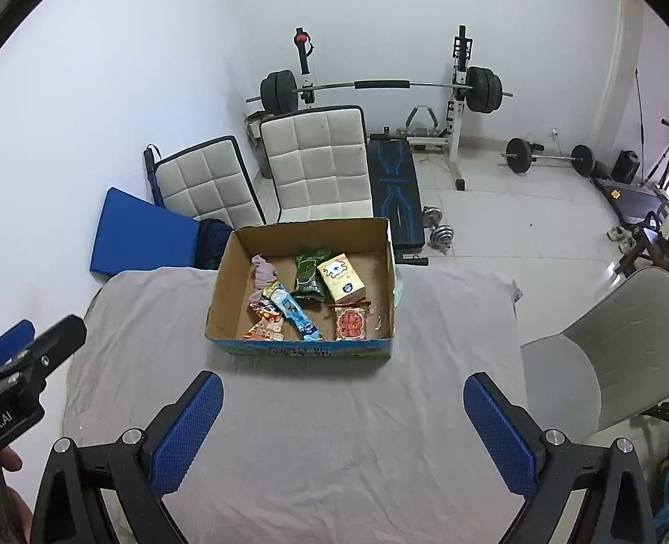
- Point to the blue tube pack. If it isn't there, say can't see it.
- (297,317)
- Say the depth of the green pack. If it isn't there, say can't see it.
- 56.7 cm.
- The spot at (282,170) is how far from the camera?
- 106.0 cm.
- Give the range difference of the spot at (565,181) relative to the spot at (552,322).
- 59.6 cm.
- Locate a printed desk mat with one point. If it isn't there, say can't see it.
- can't see it
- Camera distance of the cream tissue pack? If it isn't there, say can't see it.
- 54.0 cm.
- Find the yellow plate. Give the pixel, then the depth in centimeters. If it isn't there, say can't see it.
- can't see it
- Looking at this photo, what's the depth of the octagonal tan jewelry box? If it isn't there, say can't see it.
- can't see it
